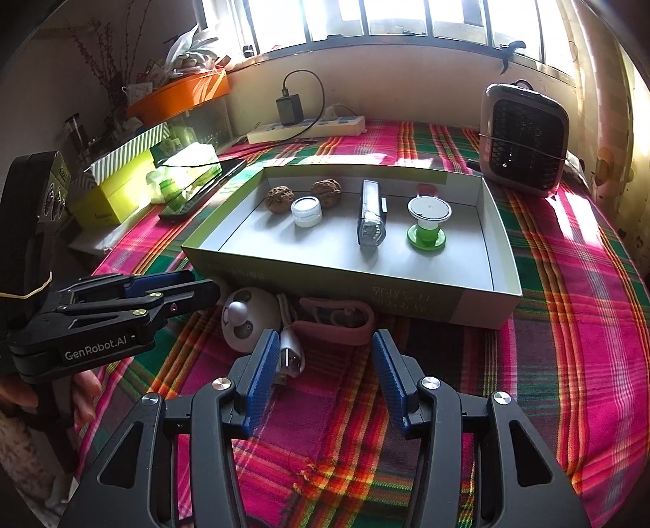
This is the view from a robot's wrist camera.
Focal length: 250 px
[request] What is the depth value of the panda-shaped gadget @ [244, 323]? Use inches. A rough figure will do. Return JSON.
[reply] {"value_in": 6}
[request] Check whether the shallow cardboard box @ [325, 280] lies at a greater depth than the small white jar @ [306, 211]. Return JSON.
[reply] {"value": false}
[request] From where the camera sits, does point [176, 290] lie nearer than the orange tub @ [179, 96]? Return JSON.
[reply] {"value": true}
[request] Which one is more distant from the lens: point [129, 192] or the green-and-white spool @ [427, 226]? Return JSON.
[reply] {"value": "point [129, 192]"}
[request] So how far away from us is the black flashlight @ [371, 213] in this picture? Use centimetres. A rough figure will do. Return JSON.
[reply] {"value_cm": 18}
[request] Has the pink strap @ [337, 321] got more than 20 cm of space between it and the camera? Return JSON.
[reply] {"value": false}
